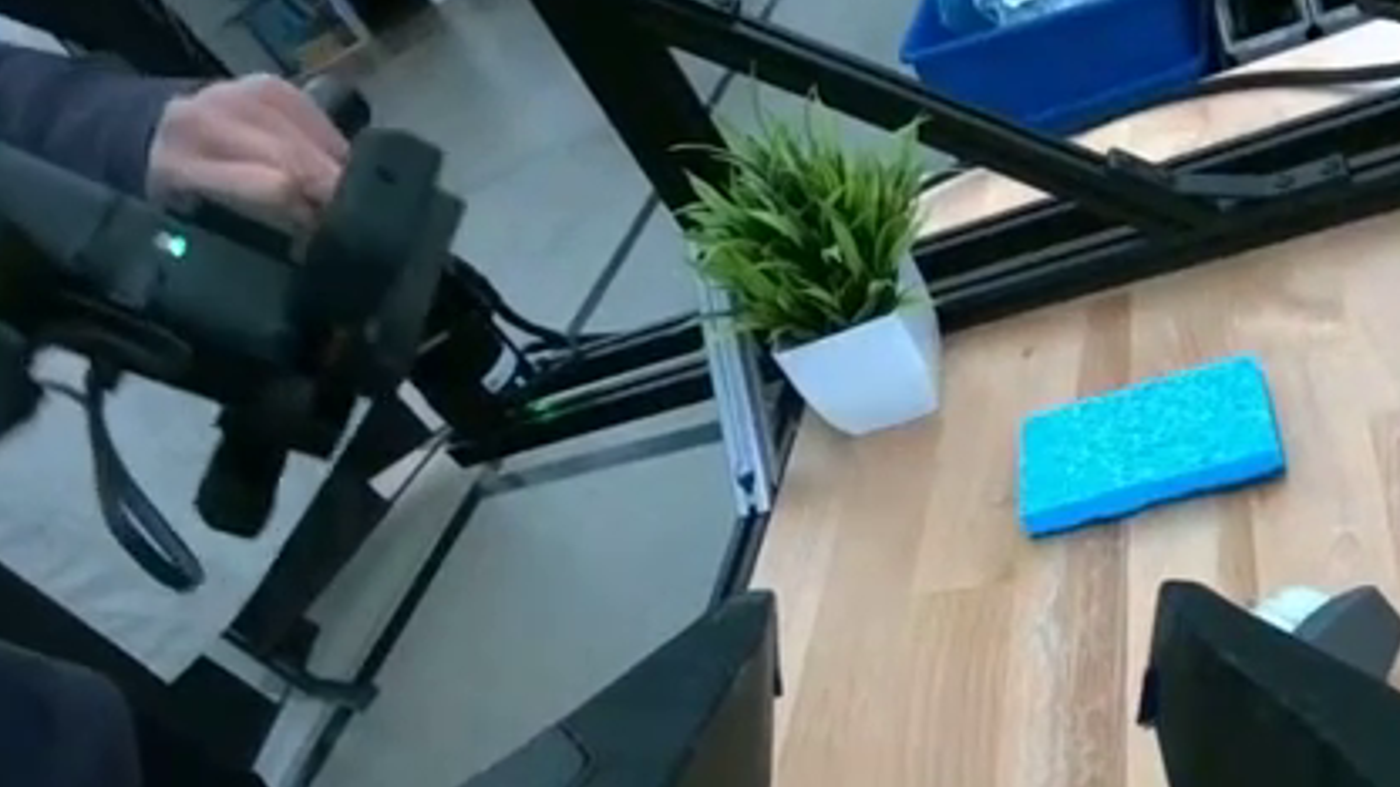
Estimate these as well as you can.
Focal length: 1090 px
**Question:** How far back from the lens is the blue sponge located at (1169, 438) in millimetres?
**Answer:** 436 mm

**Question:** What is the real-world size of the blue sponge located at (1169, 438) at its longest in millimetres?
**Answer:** 102 mm

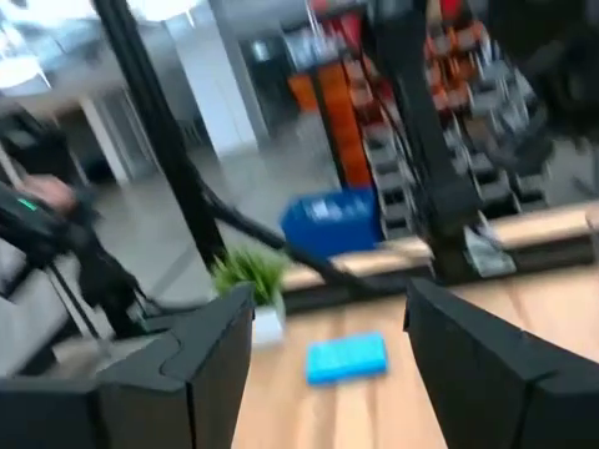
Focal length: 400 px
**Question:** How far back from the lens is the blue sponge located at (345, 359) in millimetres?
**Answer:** 521 mm

